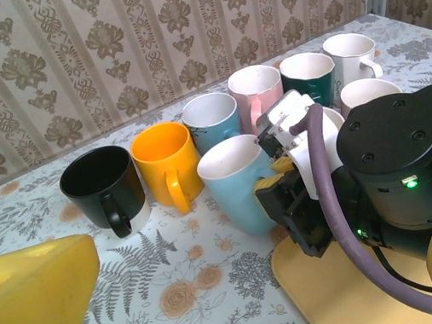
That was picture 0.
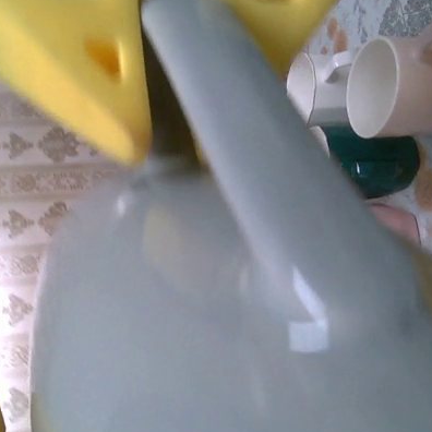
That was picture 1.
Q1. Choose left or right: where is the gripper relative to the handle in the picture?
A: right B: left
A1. B: left

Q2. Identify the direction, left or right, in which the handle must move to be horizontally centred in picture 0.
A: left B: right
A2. B: right

